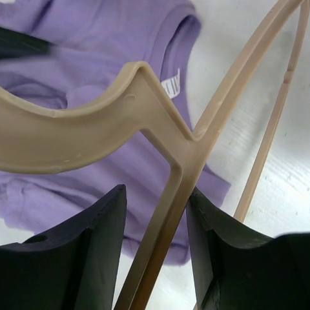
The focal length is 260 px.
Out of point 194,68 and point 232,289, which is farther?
point 194,68

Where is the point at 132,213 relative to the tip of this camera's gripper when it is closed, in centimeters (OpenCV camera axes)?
(-2.6, 4.7, 14.2)

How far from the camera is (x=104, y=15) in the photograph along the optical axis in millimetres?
337

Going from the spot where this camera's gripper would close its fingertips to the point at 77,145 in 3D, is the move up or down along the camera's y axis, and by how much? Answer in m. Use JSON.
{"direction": "up", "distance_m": 0.023}

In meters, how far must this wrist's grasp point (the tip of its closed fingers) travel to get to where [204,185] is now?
0.14

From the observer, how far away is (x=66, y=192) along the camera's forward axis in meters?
0.30

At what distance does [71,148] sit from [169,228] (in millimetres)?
58

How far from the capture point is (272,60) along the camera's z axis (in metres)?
0.28

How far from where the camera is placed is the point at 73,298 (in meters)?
0.07

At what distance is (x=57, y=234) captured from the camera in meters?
0.08

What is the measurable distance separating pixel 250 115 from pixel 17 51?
0.23m

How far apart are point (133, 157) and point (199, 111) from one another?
95 millimetres

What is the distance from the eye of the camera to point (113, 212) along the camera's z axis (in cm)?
10.7

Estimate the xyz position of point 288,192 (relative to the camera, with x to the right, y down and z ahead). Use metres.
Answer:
(0.145, 0.041, 0.271)

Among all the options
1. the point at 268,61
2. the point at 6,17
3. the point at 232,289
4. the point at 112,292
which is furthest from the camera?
the point at 6,17

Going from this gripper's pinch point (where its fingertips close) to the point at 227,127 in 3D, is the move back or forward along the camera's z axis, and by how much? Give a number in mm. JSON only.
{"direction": "forward", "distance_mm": 142}

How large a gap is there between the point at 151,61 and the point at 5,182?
0.772 ft

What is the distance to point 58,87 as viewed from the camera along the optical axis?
318 mm

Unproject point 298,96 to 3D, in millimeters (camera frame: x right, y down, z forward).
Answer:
(158, -64, 274)

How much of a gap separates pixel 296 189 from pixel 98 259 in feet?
0.83

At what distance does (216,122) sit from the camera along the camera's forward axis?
0.12m

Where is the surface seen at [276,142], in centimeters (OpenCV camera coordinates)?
(13.5, -1.4, 27.7)

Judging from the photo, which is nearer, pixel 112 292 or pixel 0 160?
pixel 0 160

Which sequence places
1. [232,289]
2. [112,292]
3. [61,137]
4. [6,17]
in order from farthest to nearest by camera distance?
[6,17]
[112,292]
[61,137]
[232,289]

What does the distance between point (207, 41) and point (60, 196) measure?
25.2cm

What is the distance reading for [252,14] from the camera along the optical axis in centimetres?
29.1
